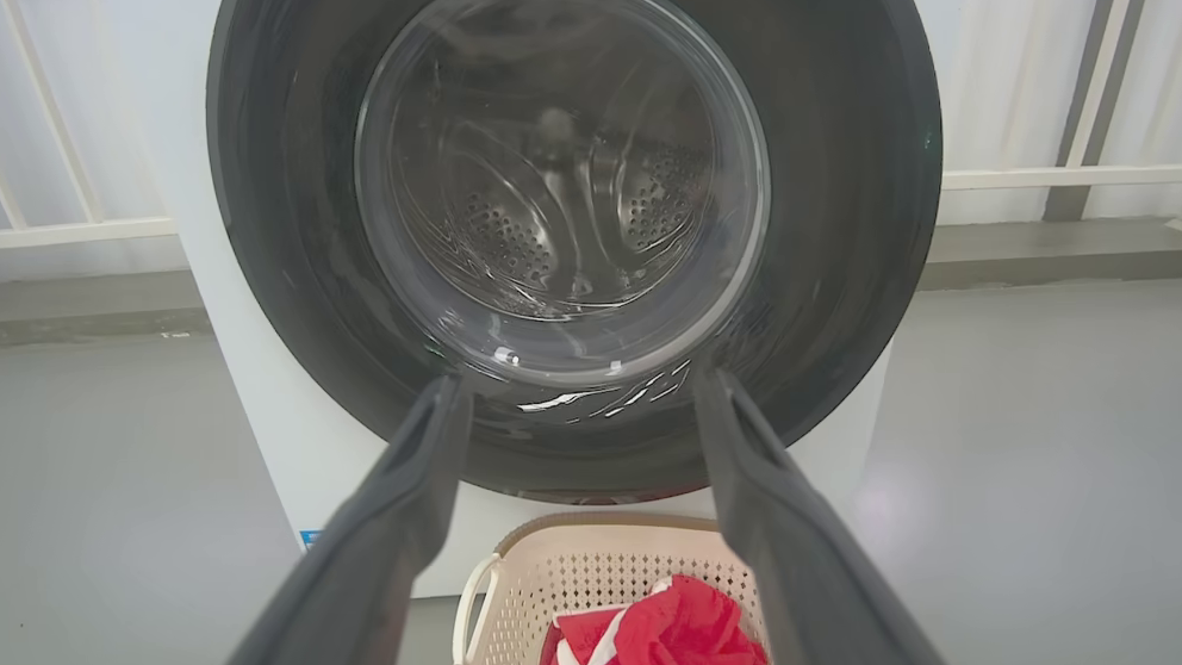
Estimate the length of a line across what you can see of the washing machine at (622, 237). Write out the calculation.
Actual span ≈ 53.8 cm
Edge pixels: (181, 237), (929, 237)
Span in the image = 929 − 181 = 748 px
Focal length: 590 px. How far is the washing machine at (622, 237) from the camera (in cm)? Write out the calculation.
Distance = focal length × actual span / span in the image = 590 × 53.8 / 748 = 42.4 cm
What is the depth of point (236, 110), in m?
0.374
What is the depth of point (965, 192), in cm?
148.9
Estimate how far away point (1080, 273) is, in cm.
131.5
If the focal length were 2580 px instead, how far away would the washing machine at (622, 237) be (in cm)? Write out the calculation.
Distance = focal length × actual span / span in the image = 2580 × 53.8 / 748 = 185.6 cm
